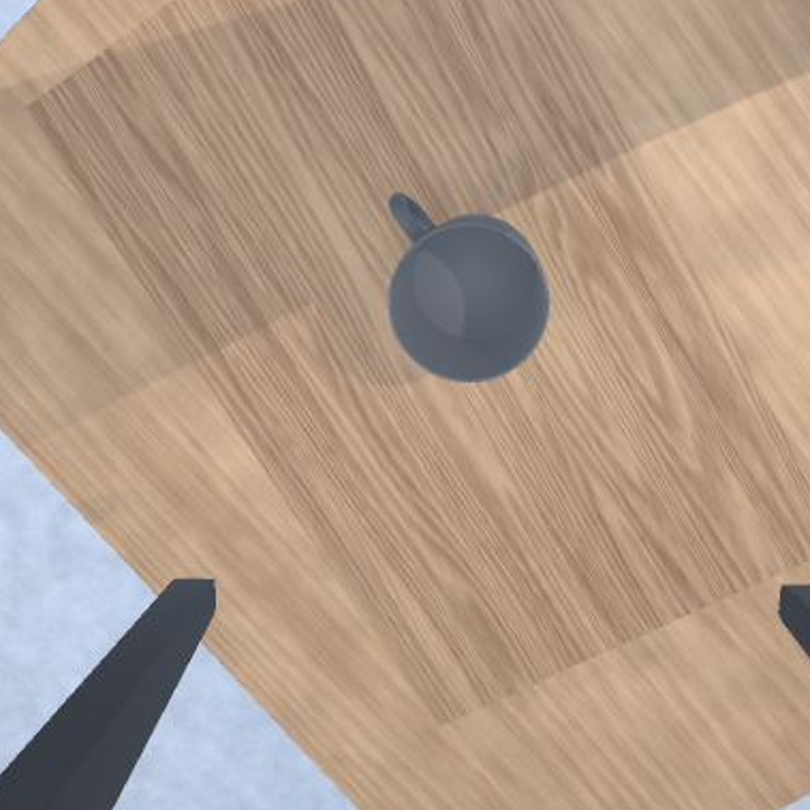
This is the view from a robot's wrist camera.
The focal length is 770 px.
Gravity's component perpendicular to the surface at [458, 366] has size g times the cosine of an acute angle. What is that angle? 89°
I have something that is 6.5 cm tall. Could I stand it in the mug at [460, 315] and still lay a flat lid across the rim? yes
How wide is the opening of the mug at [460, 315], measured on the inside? 9.3 cm
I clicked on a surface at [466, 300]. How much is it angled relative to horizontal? 0°
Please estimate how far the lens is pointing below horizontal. 71°
